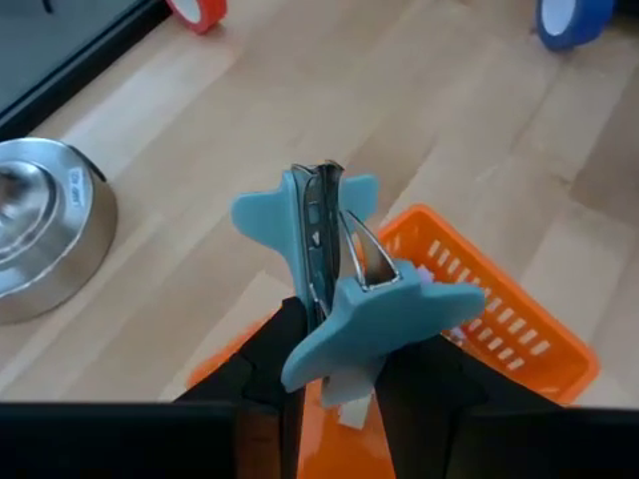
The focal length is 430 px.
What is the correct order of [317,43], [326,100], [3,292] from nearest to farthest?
[3,292] → [326,100] → [317,43]

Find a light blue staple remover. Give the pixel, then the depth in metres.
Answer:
(325, 266), 0.088 metres

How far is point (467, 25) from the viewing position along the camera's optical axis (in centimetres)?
38.6

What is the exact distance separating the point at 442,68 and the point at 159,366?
314 millimetres

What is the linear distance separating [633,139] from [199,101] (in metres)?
0.330

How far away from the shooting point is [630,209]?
0.293 metres

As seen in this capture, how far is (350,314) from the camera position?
0.069m

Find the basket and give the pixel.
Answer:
(493, 313)

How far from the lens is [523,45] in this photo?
0.370 m

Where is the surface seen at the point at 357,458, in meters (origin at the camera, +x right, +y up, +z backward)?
(0.020, -0.116, -0.228)

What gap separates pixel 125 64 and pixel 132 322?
0.808ft

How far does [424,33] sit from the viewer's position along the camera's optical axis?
0.383 meters

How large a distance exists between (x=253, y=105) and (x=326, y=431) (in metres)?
0.250

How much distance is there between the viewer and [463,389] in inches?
2.51

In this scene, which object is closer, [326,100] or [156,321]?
[156,321]

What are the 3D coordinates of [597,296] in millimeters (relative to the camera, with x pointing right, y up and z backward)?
(166, -34, -266)

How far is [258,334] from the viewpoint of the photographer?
3.27 inches

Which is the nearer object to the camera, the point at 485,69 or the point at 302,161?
the point at 302,161

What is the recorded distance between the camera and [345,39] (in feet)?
1.258
